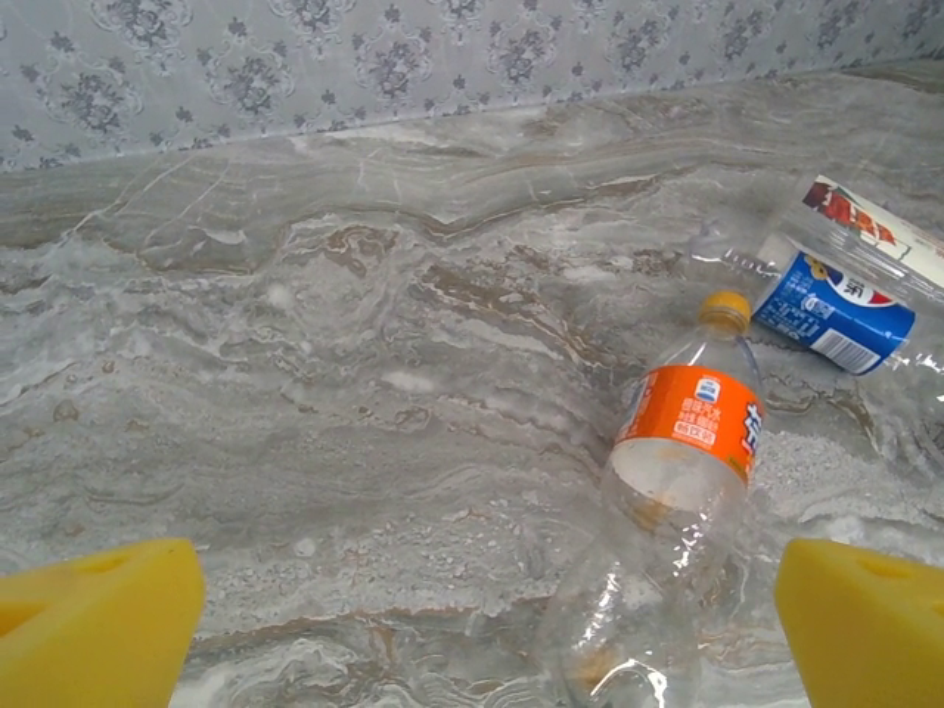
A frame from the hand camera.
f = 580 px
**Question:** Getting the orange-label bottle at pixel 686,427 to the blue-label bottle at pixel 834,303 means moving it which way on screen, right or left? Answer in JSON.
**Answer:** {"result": "right"}

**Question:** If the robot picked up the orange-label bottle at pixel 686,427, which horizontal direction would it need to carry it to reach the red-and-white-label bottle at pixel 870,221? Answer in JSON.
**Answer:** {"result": "right"}

